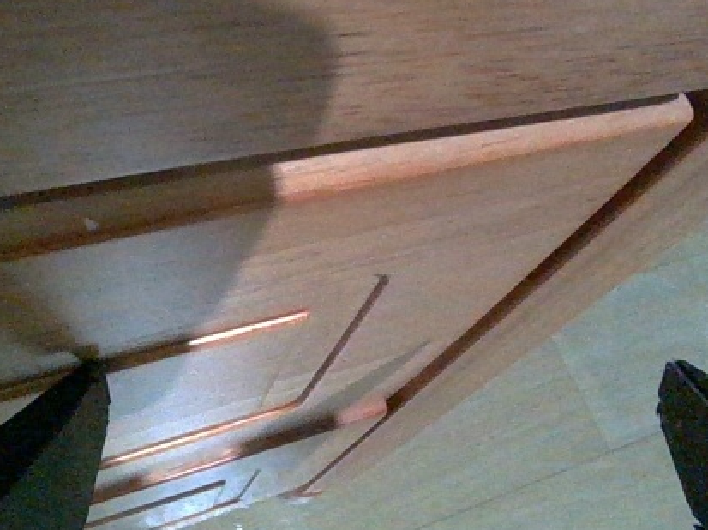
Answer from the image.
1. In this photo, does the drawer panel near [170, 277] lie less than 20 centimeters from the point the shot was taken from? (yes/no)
yes
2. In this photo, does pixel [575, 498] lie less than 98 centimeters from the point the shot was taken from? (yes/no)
yes
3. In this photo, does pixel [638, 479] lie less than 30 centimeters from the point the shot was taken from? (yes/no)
no
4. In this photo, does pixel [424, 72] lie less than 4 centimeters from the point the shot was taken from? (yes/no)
no
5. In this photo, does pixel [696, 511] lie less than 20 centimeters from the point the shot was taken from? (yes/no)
yes
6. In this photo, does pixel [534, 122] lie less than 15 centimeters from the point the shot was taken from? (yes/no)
yes
